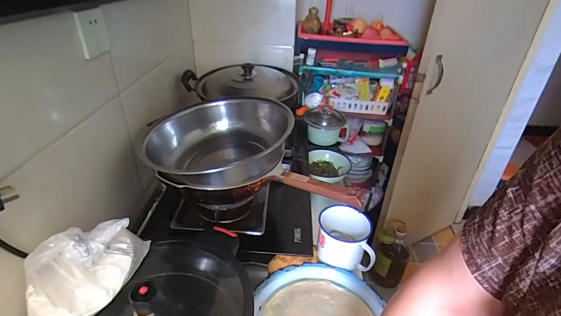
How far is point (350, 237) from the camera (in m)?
0.729
